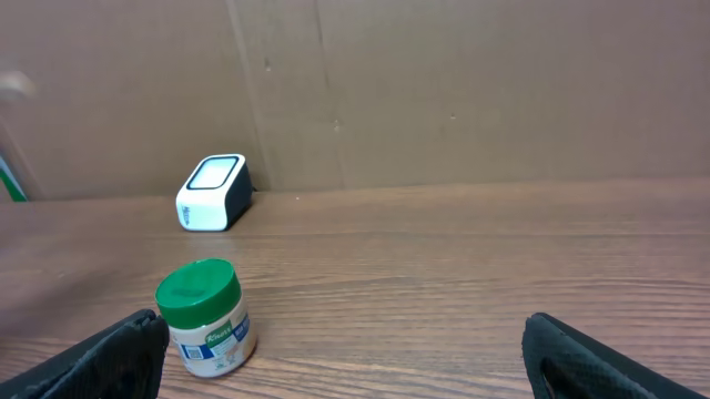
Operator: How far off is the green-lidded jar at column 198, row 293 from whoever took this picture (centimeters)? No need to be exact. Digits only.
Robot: 29
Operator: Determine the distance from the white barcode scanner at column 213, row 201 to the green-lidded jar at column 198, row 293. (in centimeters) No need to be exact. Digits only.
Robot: 29
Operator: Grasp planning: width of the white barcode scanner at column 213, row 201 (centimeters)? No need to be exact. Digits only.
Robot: 12
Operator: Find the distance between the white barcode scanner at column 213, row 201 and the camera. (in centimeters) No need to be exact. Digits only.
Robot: 55
